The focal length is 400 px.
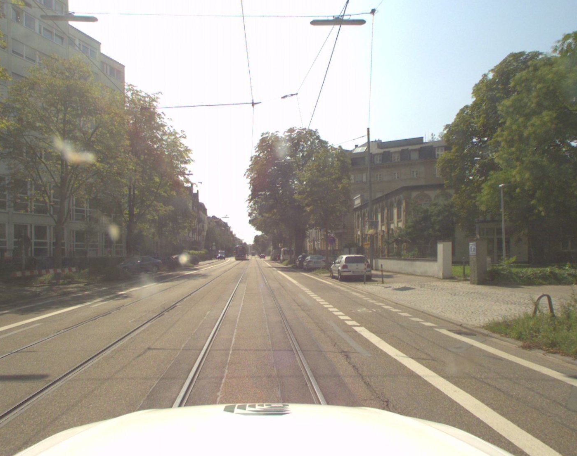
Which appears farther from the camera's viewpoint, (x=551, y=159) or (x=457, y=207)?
(x=457, y=207)

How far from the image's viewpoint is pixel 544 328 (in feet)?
24.5

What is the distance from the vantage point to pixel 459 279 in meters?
19.4

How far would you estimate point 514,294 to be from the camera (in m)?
14.2

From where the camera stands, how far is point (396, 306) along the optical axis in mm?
12157

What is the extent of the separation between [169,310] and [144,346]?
4.18 metres

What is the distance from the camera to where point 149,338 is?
682 cm

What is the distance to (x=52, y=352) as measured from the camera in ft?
18.9

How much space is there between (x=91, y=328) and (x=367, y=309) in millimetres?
6976

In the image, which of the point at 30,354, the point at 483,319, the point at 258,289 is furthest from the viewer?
the point at 258,289

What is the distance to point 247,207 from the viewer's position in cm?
5194

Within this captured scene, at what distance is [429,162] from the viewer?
67635 mm

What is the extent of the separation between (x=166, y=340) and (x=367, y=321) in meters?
4.61

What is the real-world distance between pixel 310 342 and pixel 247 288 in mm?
10680

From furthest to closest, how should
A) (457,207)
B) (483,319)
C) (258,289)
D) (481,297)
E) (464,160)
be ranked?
(457,207) → (464,160) → (258,289) → (481,297) → (483,319)

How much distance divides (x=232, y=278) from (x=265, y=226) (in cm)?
5322

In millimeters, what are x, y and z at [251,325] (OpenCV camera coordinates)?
(-804, 2031, 8261)

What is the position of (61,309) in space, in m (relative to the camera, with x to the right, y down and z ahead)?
(-6.39, 2.27, 10.59)

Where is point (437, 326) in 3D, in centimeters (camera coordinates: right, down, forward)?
(319, 213, 891)

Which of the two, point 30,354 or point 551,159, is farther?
point 551,159

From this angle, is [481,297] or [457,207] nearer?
[481,297]

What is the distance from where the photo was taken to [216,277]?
81.9 feet

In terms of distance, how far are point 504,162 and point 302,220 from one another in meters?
23.7
